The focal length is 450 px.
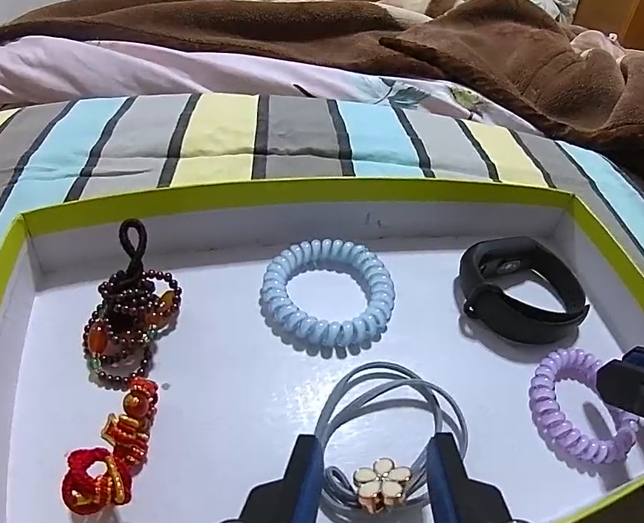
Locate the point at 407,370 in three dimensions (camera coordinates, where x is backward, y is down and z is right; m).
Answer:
(-0.155, 0.039, 0.031)

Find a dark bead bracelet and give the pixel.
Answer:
[128, 327]

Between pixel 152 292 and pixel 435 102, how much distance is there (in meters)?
0.41

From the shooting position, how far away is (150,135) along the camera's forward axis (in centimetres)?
26.1

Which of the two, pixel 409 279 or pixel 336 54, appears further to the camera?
pixel 336 54

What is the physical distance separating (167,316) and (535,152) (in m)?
0.31

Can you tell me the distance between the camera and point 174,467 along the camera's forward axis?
0.402ft

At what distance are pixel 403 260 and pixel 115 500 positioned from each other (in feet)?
0.51

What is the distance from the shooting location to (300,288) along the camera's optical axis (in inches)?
7.20

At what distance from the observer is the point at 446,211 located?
212 mm

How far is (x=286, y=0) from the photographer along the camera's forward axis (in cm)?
70.2

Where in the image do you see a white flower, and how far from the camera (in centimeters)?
(379, 483), 11.5 centimeters

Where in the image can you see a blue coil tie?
(305, 333)

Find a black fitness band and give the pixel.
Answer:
[523, 318]

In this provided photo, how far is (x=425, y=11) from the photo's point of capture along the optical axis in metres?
0.76

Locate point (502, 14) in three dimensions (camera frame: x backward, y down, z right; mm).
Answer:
(-618, -422, 279)

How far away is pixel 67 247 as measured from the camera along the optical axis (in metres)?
0.17

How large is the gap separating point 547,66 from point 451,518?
2.084ft

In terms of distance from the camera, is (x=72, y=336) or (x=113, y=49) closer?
(x=72, y=336)

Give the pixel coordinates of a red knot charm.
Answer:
[102, 471]

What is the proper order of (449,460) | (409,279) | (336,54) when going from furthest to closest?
(336,54)
(409,279)
(449,460)

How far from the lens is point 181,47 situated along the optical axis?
1.688 feet
